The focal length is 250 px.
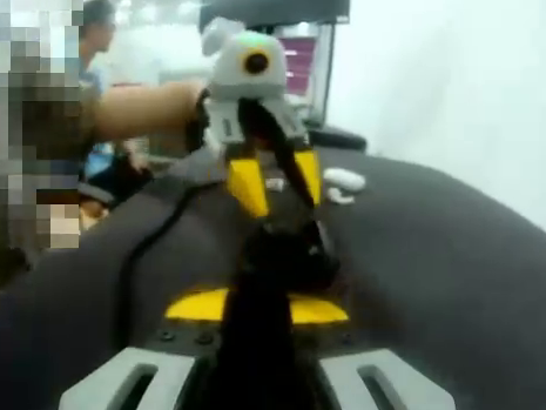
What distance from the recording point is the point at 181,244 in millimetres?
169

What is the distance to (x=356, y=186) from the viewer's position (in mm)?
334

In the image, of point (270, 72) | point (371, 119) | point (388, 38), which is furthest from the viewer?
point (371, 119)

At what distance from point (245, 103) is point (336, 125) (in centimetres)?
200.3

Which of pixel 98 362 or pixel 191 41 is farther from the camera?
pixel 191 41

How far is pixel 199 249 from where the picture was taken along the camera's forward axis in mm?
167

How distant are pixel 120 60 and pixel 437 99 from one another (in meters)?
3.22

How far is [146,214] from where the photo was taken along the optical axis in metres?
0.20

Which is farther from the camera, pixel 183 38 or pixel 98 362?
pixel 183 38

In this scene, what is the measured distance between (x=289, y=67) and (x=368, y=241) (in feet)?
2.33

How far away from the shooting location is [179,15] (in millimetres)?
2113

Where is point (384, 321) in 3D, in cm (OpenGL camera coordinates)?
(6.3, -6.6, -11.9)

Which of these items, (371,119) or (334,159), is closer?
(334,159)

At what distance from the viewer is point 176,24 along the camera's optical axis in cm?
215.5

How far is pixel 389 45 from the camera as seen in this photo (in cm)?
100.4

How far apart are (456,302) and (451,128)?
755 mm

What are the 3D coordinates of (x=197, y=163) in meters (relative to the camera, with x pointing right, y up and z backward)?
(-0.119, 0.064, -0.377)

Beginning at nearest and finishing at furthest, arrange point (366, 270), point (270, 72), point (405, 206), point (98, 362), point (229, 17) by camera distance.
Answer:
point (98, 362), point (366, 270), point (270, 72), point (405, 206), point (229, 17)

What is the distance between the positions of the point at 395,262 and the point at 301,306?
0.12m

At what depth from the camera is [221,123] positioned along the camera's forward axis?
0.661 feet

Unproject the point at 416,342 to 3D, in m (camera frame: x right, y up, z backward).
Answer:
(0.077, -0.075, -0.102)

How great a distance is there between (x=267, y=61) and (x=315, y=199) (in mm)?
133

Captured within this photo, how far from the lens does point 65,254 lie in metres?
0.12
